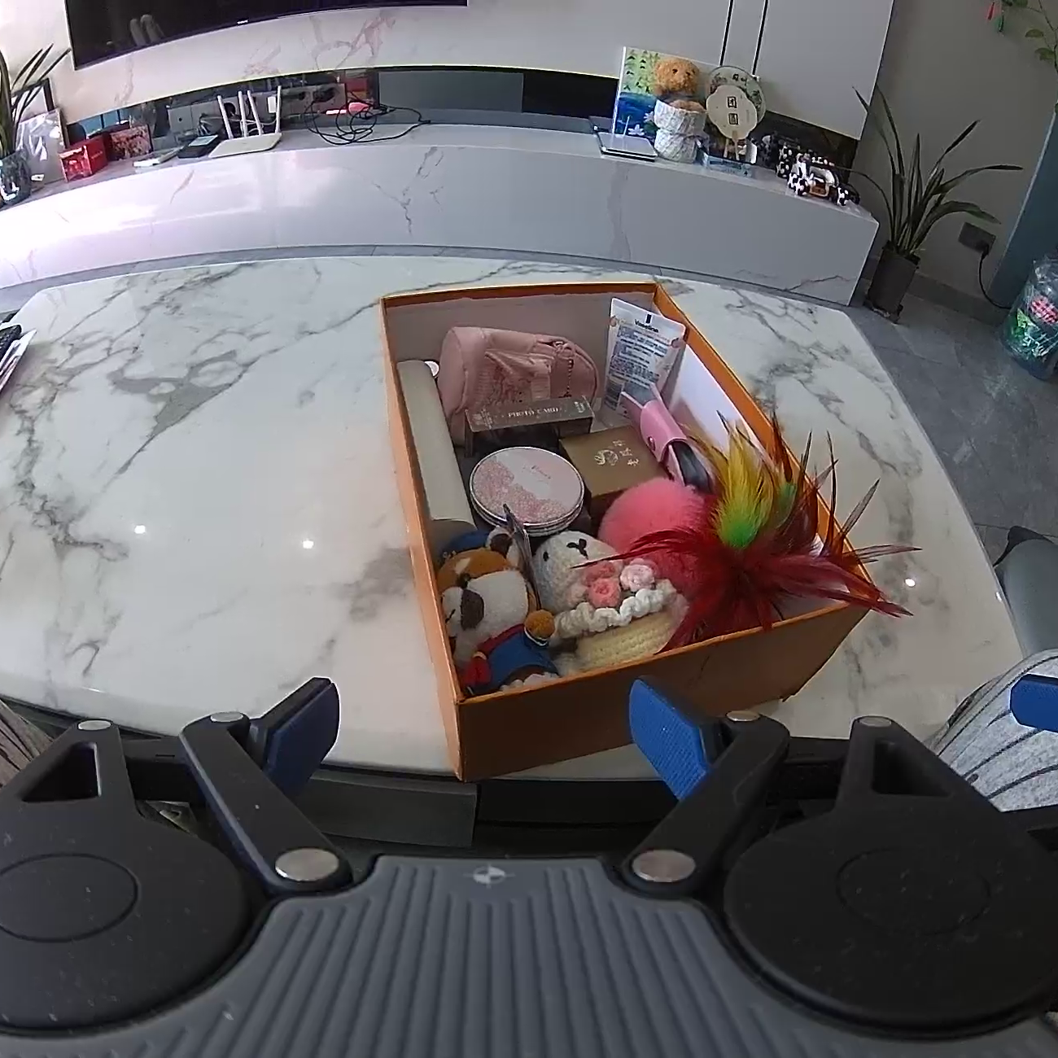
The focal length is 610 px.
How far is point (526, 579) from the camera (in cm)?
33.1
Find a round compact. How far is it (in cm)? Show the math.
Pixel: (535, 483)
Edge pixels: (472, 473), (582, 505)
Size in the image = √((582 - 472)² + (505 - 473)²) = 115 px
Actual size ≈ 6.9 cm
Distance from the camera = focal length × actual size / size in the image = 610 × 6.9 / 115 = 36.6 cm
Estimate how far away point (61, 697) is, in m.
0.314
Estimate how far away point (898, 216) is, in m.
1.267
